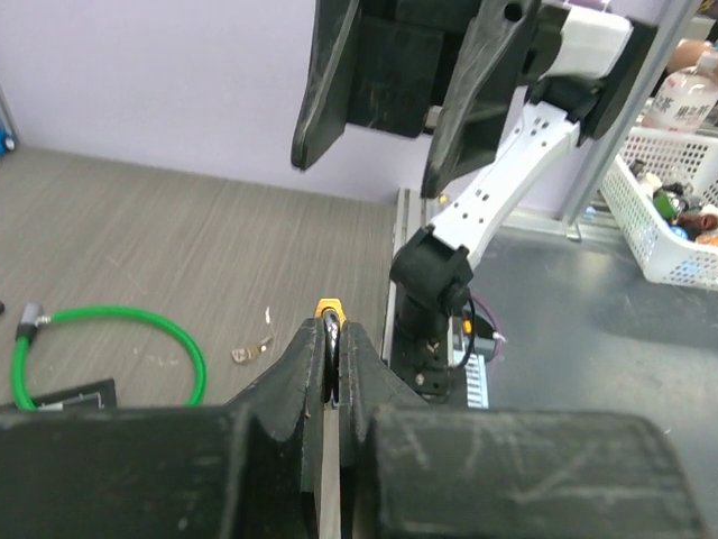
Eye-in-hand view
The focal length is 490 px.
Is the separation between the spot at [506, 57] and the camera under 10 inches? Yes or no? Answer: yes
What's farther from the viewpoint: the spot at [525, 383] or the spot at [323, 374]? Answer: the spot at [525, 383]
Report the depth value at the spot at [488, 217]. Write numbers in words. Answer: twenty-one inches
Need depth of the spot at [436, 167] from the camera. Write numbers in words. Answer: seven inches
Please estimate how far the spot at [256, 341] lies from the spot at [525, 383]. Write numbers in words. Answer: thirteen inches
